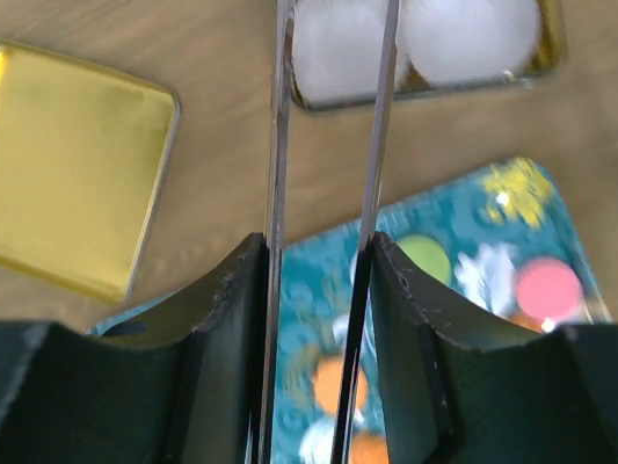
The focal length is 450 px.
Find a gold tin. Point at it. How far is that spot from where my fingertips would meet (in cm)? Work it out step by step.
Where the fingertips would meet: at (317, 243), depth ≈ 14.9 cm
Gold tin: at (59, 147), depth ≈ 36.4 cm
Forward = object depth - fingertip depth = 36.4 - 14.9 = 21.5 cm
Right of the fingertips ≈ -21.1 cm
Down from the fingertips ≈ -5.1 cm
Total distance = sqrt(forward^2 + right^2 + down^2) = sqrt(21.5^2 + (-21.1)^2 + (-5.1)^2) = 30.6 cm
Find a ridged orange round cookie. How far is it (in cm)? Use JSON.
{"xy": [369, 443], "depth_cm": 33.3}
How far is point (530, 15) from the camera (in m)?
0.30
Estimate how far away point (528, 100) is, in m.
0.32
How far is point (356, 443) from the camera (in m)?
0.33
